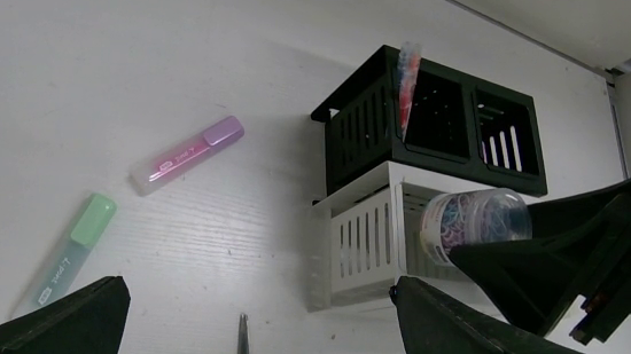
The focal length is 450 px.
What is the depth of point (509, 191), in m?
0.306
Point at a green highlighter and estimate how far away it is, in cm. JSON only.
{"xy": [57, 275], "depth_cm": 33.4}
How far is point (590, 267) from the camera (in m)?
0.218
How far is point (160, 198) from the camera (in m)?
0.395
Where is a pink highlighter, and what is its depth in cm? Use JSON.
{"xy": [152, 173], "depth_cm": 38.6}
